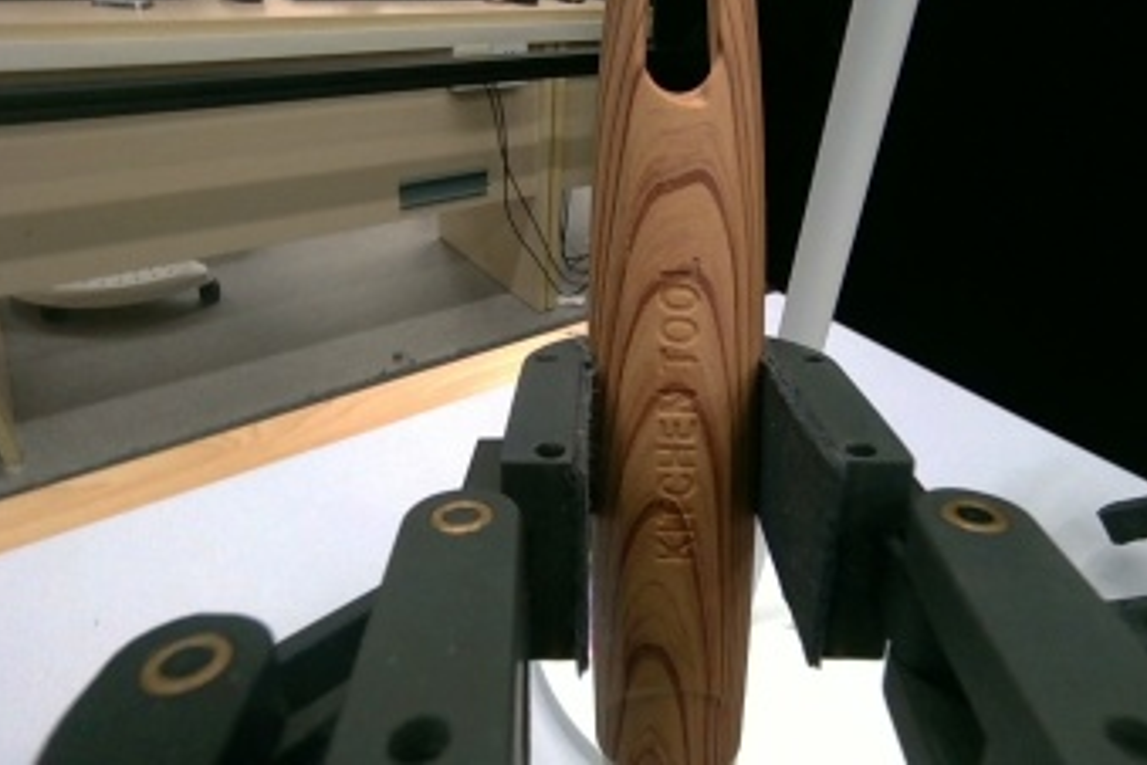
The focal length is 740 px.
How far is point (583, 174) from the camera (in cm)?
178.1
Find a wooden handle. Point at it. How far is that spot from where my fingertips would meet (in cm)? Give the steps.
Where the fingertips would meet: at (662, 401), depth ≈ 11.2 cm
Wooden handle: at (678, 235), depth ≈ 9.2 cm
Ahead = object depth − fingertip depth = 9.2 − 11.2 = -2.0 cm
Right of the fingertips ≈ 0.0 cm
Down from the fingertips ≈ -2.2 cm
Distance = √(ahead² + right² + down²) = √((-2.0)² + 0.0² + (-2.2)²) = 3.0 cm
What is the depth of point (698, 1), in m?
0.09
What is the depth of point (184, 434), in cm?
141.7
